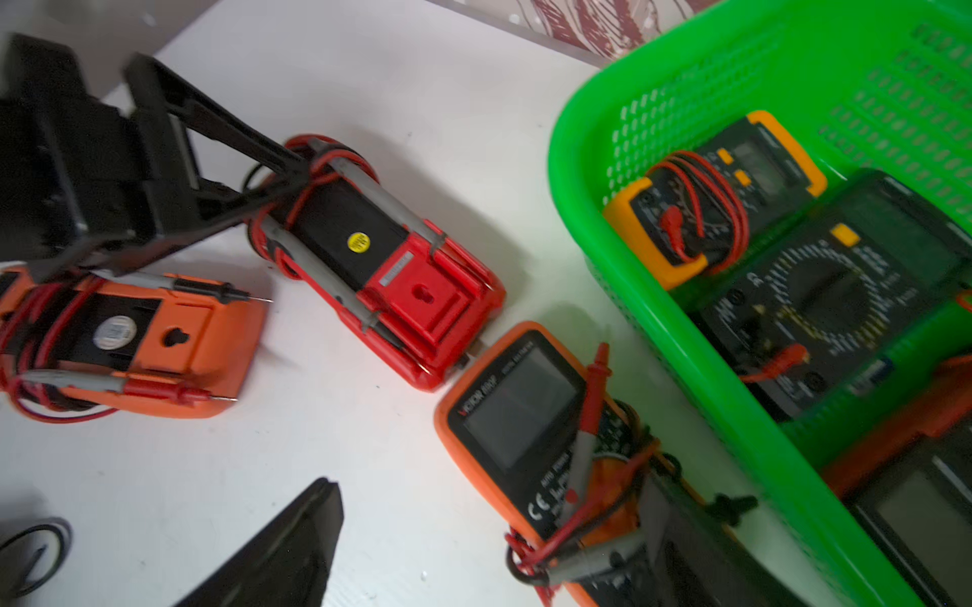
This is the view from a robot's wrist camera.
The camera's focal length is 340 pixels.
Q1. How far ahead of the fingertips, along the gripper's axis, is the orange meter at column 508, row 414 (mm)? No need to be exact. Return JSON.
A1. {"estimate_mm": 70}

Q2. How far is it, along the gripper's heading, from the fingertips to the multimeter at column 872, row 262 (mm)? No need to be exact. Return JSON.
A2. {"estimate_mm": 134}

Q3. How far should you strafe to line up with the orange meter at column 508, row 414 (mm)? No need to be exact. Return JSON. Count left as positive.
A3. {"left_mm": -9}

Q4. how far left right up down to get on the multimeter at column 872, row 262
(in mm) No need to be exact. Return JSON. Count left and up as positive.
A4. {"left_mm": -232, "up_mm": 15}

